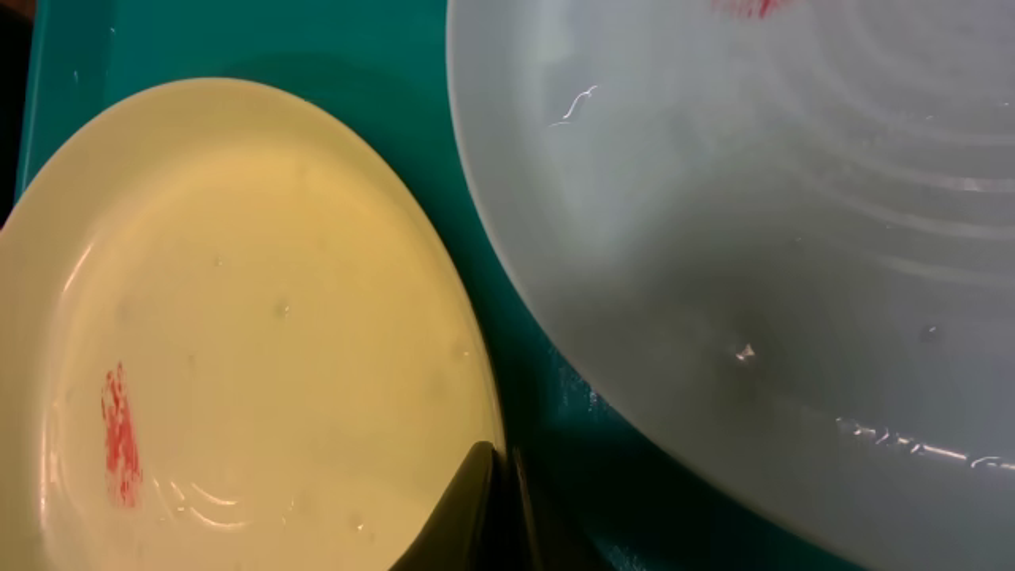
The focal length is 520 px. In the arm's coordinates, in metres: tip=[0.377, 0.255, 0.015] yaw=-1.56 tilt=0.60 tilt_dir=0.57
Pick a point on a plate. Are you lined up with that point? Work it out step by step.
Plate: pixel (233, 294)
Going straight down, the gripper lands at: (523, 455)
Offset right in the picture ≈ -0.081 m
Offset up in the picture ≈ 0.035 m
Picture right, in the arm's axes = (cos(yaw), sin(yaw)) = (cos(-1.56), sin(-1.56)) = (0.011, -1.000)
Picture up, in the arm's axes = (-sin(yaw), cos(yaw)) = (1.000, 0.011)
Move = offset right × picture right + offset up × picture up = -0.081 × (0.011, -1.000) + 0.035 × (1.000, 0.011) = (0.034, 0.081) m
Goal = tip + move = (0.377, 0.255) + (0.034, 0.081) = (0.411, 0.336) m
Length of the move = √(0.034² + 0.081²) = 0.088 m
Lined up (within 0.02 m)? 0.088 ≥ 0.02, so no
